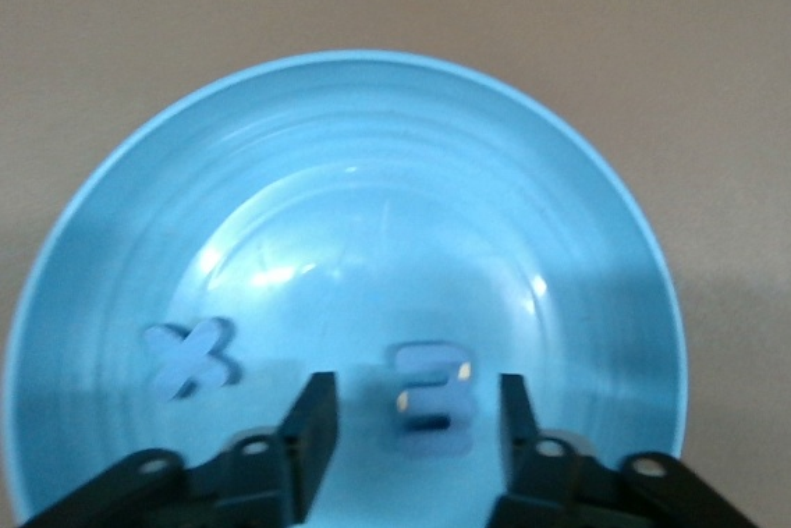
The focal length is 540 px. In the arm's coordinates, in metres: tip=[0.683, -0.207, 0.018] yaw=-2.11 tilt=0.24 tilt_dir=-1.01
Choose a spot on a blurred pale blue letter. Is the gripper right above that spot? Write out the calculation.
Blurred pale blue letter: pixel (433, 397)
Where the gripper would land: (414, 412)
Error right in the picture ≈ 0.007 m
Error up in the picture ≈ 0.004 m
Picture right, in the arm's axes = (cos(yaw), sin(yaw)) = (cos(-2.11), sin(-2.11)) = (-0.513, -0.858)
Picture up, in the arm's axes = (-sin(yaw), cos(yaw)) = (0.858, -0.513)
Move = error right * picture right + error up * picture up = 0.007 * (-0.513, -0.858) + 0.004 * (0.858, -0.513) = (0.000, -0.008) m
New position = tip + move = (0.683, -0.207) + (0.000, -0.008) = (0.683, -0.215) m
Distance to move = sqrt(0.000^2 + (-0.008)^2) = 0.008 m
Lined up (within 0.02 m)? 0.008 < 0.02, so yes
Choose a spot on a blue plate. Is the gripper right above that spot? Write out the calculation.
Blue plate: pixel (350, 156)
Where the gripper would land: (414, 412)
Error right in the picture ≈ -0.020 m
Error up in the picture ≈ 0.085 m
Picture right, in the arm's axes = (cos(yaw), sin(yaw)) = (cos(-2.11), sin(-2.11)) = (-0.513, -0.858)
Picture up, in the arm's axes = (-sin(yaw), cos(yaw)) = (0.858, -0.513)
Move = error right * picture right + error up * picture up = -0.020 * (-0.513, -0.858) + 0.085 * (0.858, -0.513) = (0.083, -0.026) m
New position = tip + move = (0.683, -0.207) + (0.083, -0.026) = (0.766, -0.233) m
Distance to move = sqrt(0.083^2 + (-0.026)^2) = 0.087 m
Lined up (within 0.02 m)? 0.087 >= 0.02, so no
